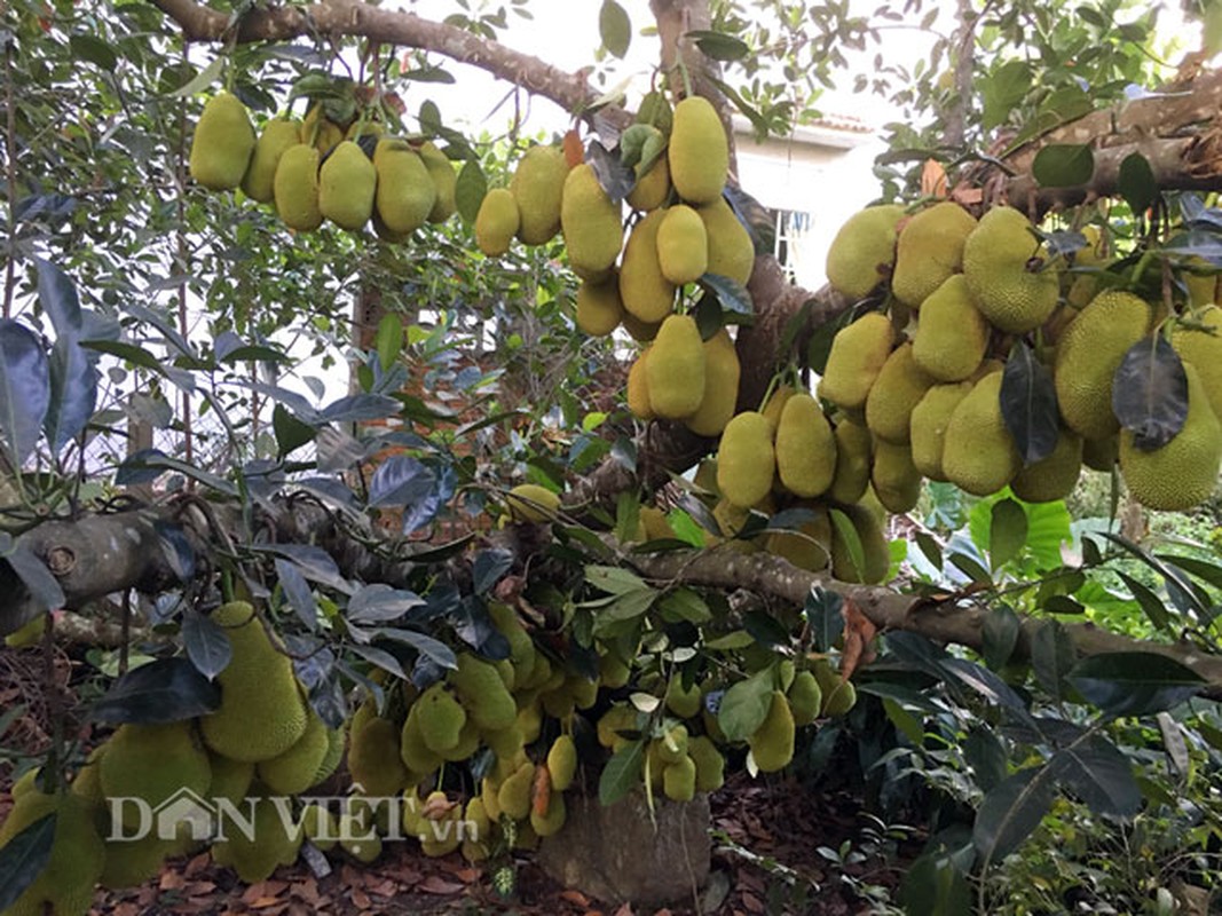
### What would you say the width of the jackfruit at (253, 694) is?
0.22 metres

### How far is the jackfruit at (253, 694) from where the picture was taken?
2.35 metres

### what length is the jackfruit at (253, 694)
0.34 metres

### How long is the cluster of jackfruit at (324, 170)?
0.86 metres

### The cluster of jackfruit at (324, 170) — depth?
3.48 metres

